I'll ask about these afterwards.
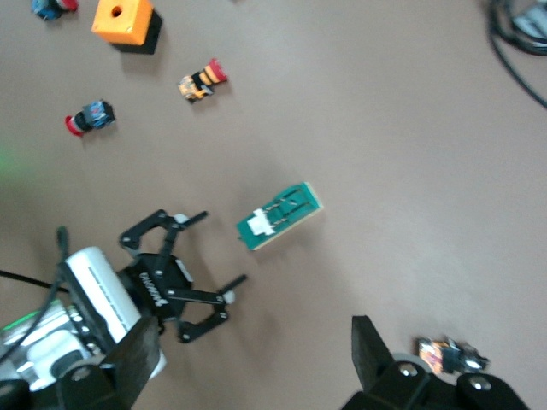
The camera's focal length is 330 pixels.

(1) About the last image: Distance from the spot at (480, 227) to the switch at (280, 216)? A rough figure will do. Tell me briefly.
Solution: About 262 mm, straight-line.
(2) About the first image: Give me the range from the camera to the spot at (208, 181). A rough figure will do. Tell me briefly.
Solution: 529 mm from the camera.
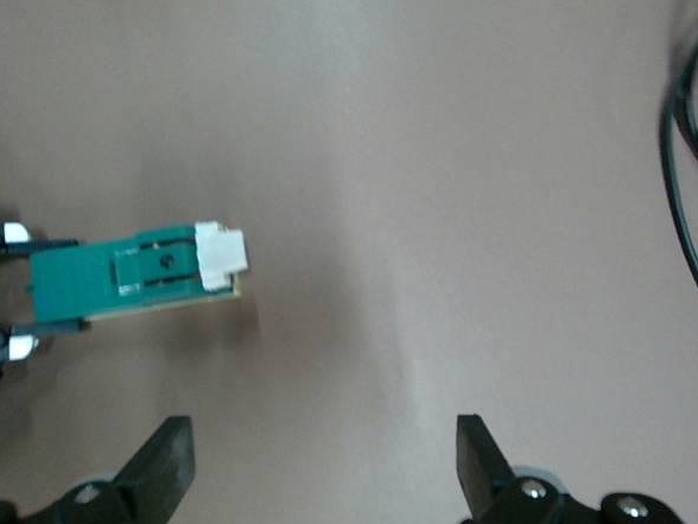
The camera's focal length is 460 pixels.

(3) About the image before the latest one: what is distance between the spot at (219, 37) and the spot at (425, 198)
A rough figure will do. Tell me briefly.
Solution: roughly 422 mm
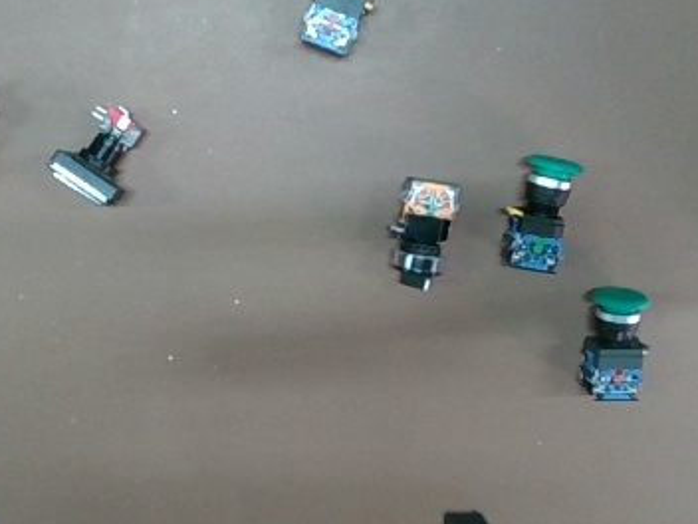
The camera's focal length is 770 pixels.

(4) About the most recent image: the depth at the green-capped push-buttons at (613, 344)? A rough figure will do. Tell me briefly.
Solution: The depth is 570 mm.
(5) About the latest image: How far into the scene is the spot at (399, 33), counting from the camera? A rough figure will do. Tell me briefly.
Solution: 536 mm from the camera.
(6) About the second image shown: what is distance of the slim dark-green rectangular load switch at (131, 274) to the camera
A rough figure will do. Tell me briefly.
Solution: About 277 mm from the camera.
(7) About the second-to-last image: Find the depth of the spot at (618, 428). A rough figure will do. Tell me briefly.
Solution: Close to 304 mm.
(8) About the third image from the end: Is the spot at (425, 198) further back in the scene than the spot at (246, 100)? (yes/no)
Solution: no
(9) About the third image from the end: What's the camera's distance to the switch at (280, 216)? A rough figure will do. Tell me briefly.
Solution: 459 mm or so.
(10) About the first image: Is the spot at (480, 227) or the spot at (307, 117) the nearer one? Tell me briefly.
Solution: The spot at (480, 227).
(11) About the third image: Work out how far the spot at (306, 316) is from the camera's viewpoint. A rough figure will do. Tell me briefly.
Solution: 574 mm, roughly.
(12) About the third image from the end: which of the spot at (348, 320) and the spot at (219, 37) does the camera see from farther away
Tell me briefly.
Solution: The spot at (219, 37), it's more distant.
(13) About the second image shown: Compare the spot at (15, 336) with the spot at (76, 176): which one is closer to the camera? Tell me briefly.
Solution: I'd say the spot at (15, 336).
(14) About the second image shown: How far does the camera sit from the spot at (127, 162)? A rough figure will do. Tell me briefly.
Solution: Estimated at 319 mm.
